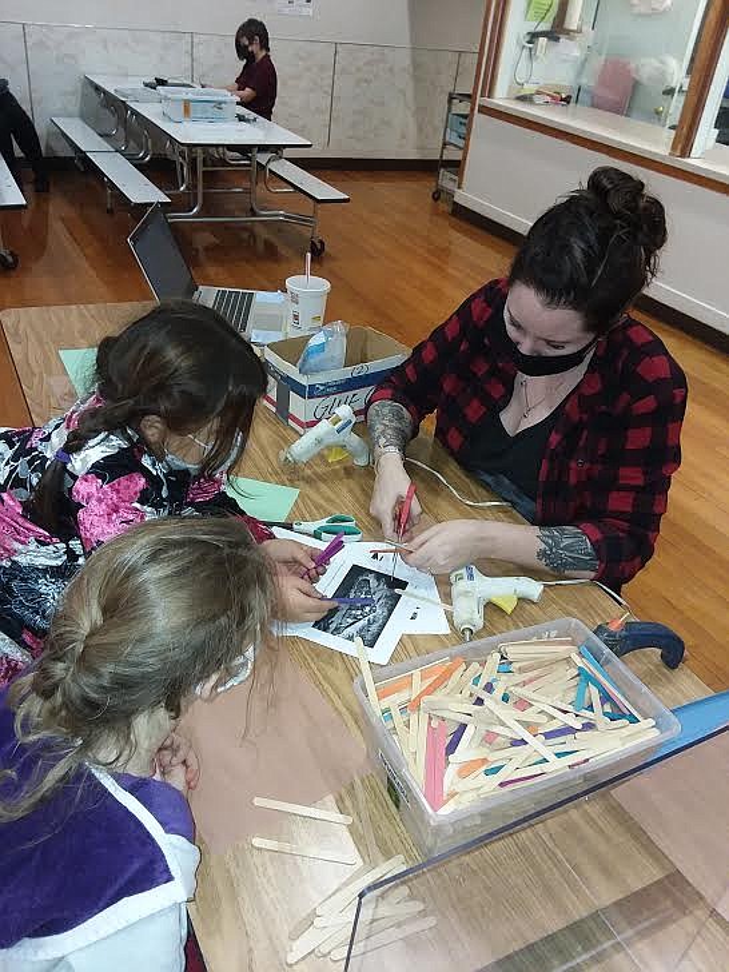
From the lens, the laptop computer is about 7 feet away.
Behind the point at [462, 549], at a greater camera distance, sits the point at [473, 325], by 1 foot.
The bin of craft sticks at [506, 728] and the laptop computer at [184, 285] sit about 4 feet from each other.
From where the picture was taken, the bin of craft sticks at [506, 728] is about 4 feet away.
